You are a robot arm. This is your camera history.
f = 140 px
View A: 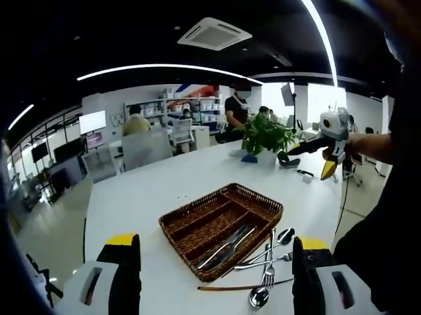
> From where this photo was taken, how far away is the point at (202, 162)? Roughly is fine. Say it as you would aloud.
nine hundred seventy-two millimetres
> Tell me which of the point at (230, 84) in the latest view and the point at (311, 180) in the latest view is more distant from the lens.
the point at (230, 84) in the latest view
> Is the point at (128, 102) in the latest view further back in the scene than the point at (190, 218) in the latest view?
yes
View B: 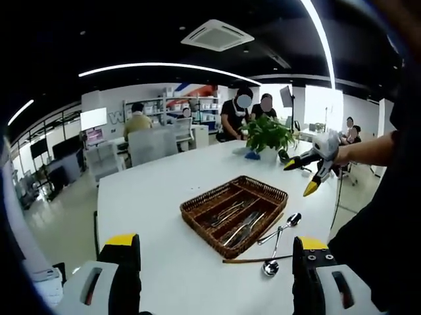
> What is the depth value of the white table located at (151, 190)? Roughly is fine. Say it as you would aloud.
six hundred thirty-two millimetres
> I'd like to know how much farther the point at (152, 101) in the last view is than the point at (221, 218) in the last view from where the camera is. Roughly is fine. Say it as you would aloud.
three thousand five hundred ten millimetres
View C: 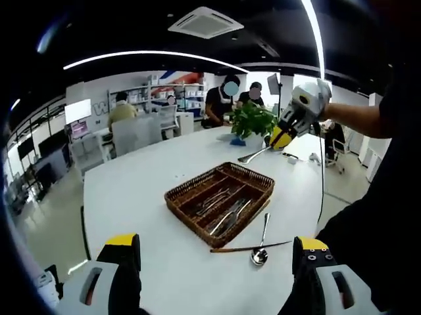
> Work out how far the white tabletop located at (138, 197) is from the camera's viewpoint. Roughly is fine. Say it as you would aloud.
four hundred eighty-seven millimetres
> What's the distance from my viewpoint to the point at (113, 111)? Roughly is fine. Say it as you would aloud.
one thousand four hundred eighty millimetres
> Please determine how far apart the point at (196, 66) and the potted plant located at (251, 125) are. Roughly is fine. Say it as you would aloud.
five thousand two hundred thirty-four millimetres
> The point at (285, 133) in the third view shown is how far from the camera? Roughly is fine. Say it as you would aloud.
two hundred eighty-five millimetres
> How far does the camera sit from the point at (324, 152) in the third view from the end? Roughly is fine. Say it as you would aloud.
three hundred millimetres
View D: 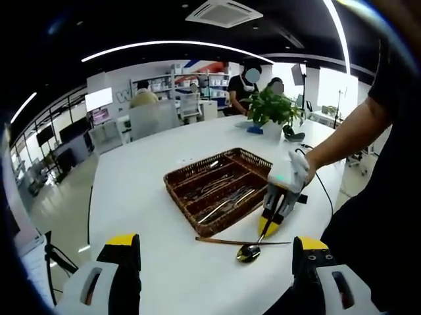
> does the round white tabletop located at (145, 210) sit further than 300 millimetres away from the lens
yes
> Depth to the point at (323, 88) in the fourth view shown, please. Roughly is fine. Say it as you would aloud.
two thousand nine hundred seventy-nine millimetres
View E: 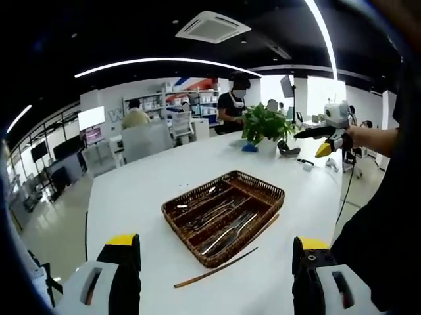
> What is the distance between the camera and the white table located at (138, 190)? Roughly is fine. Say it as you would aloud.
five hundred seventy-two millimetres
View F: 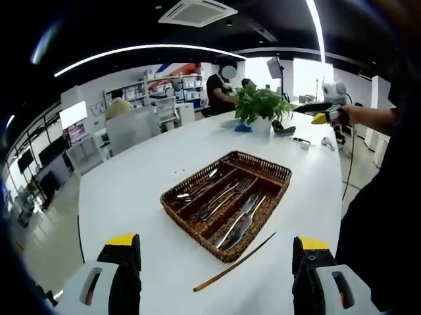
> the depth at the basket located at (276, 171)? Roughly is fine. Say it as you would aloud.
four hundred fifty-nine millimetres
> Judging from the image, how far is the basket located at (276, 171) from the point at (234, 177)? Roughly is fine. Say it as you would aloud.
one hundred fifty millimetres
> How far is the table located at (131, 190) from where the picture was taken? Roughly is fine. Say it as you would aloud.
four hundred fifty-eight millimetres
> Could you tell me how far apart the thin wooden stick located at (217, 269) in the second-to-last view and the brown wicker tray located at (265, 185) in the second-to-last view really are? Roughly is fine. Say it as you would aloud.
three hundred forty-five millimetres
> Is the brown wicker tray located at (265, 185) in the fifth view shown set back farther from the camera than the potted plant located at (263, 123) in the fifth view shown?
no
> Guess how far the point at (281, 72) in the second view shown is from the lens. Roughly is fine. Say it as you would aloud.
three thousand five hundred forty-seven millimetres
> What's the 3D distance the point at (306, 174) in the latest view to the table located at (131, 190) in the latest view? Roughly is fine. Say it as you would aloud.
six hundred ninety-one millimetres
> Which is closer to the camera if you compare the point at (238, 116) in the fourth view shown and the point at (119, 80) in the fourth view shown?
the point at (238, 116) in the fourth view shown
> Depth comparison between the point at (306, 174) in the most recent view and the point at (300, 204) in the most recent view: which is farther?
the point at (306, 174) in the most recent view
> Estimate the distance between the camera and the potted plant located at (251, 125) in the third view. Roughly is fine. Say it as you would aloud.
eight hundred forty-one millimetres
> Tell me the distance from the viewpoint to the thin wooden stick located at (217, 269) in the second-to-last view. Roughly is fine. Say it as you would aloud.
two hundred sixty-five millimetres
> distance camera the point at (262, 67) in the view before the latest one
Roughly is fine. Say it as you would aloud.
four thousand twenty-three millimetres
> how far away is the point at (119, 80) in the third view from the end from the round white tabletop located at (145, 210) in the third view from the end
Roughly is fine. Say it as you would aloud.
five thousand five millimetres
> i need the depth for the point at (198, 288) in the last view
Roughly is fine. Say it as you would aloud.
one hundred ninety-eight millimetres
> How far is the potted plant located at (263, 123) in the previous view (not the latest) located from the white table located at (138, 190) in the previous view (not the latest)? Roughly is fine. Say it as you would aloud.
seven hundred sixty-four millimetres
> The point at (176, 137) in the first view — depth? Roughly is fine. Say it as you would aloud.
two thousand eight hundred forty-two millimetres
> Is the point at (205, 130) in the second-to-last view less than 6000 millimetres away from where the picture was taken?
yes
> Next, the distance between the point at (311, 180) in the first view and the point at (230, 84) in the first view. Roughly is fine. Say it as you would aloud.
five thousand nine hundred forty-five millimetres
